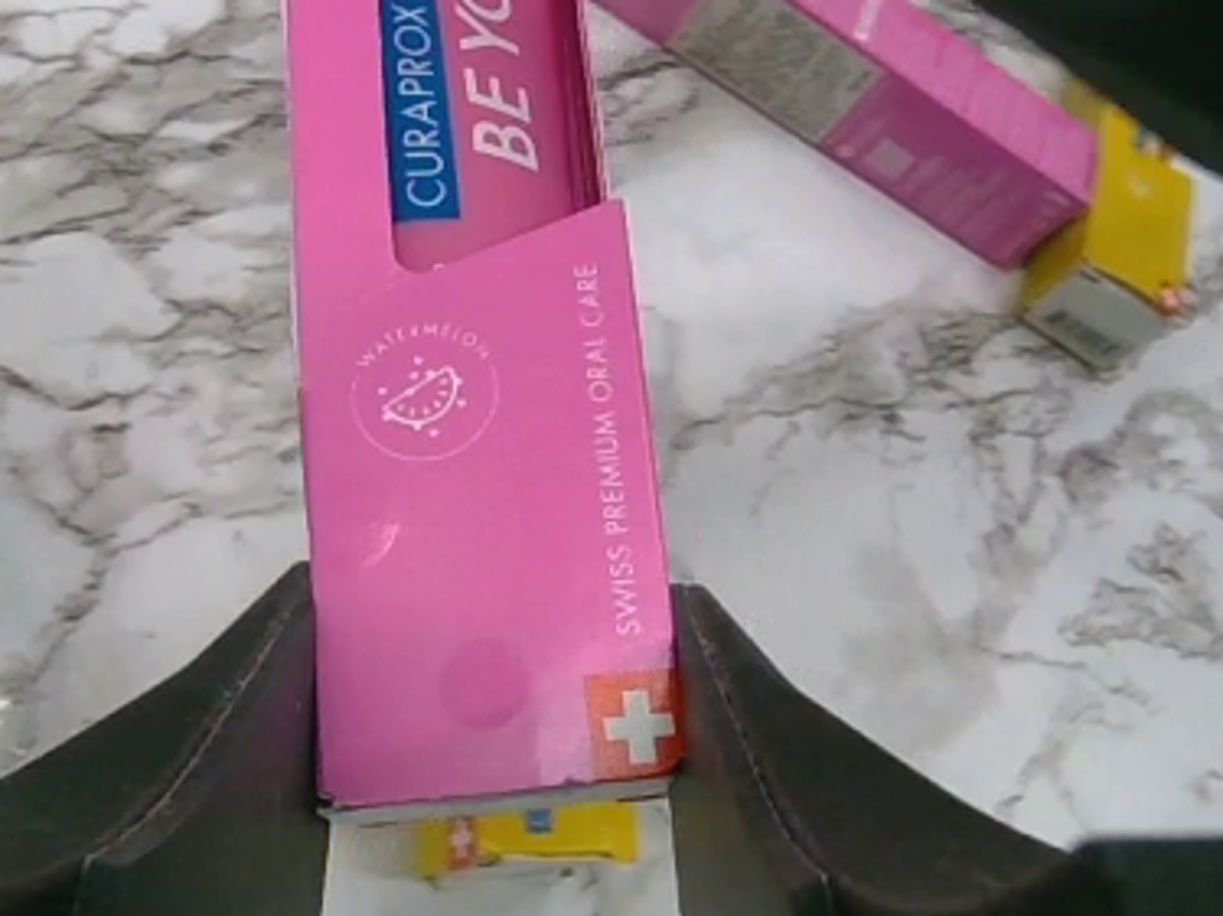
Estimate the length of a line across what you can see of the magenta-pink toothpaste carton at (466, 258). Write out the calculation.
Physical size ≈ 3.6 cm
Opposite edges: (295, 267), (627, 251)
Size in the image = √((627 - 295)² + (267 - 251)²) = 332 px
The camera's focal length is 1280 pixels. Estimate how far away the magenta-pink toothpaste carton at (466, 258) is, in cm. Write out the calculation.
Depth = focal length · physical size / size in the image = 1280 · 3.6 / 332 = 13.9 cm
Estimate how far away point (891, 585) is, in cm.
33.5
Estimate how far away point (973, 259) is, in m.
0.398
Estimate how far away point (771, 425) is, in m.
0.339
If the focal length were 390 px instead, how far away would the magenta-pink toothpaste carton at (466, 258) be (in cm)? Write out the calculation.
Depth = focal length · physical size / size in the image = 390 · 3.6 / 332 = 4.2 cm
